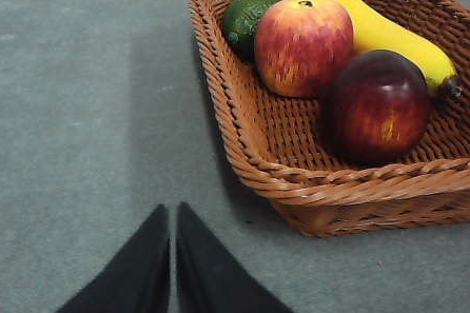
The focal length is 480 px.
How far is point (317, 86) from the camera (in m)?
0.339
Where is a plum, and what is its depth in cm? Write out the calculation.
Position in the image: (376, 105)
Endpoints: (344, 158), (408, 61)
Span in pixels = sqrt((408 - 344)^2 + (158 - 61)^2) = 116 px
Physical span: about 6.8 cm
Distance = focal length * physical span / span in pixels = 480 * 6.8 / 116 = 28.1 cm
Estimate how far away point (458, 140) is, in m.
0.306
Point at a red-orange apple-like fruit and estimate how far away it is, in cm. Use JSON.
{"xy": [302, 43], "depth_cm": 32.2}
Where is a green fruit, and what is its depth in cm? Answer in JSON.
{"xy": [252, 12], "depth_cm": 38.7}
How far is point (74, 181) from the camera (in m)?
0.317
